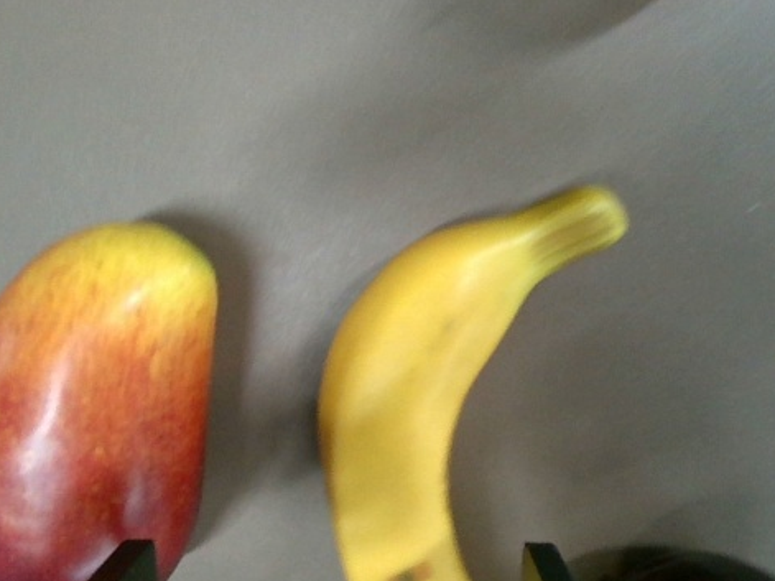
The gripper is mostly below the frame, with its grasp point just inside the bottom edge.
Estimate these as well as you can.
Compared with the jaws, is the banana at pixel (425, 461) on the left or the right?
Should be right.
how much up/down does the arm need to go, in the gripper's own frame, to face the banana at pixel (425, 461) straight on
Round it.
Move 3 cm up.
